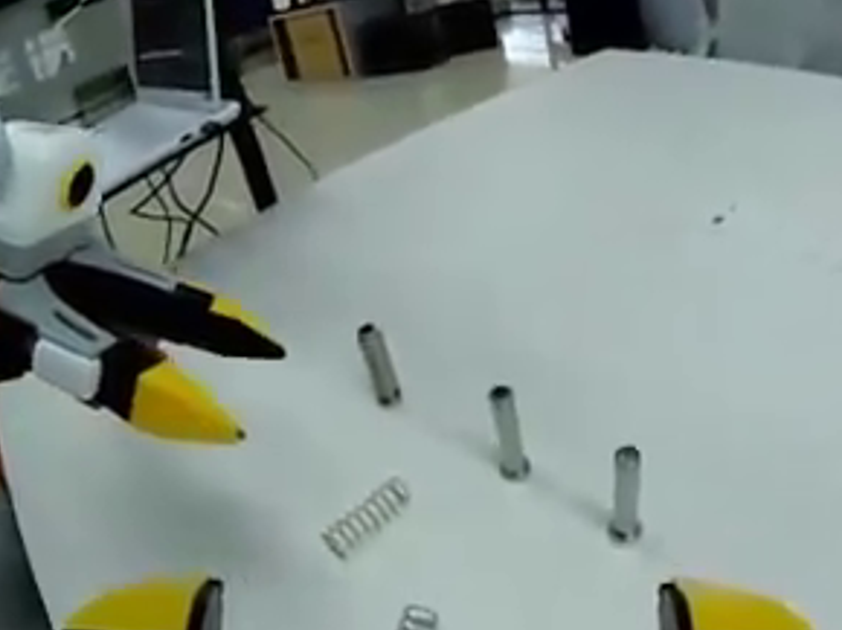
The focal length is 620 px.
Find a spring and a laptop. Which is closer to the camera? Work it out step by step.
Spring: at (381, 506), depth ≈ 32.8 cm
Laptop: at (175, 108), depth ≈ 66.3 cm
Compare the depths: 32.8 < 66.3
Closer: spring
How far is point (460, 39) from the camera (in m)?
4.742
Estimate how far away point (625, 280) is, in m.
0.459
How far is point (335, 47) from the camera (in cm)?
466.0
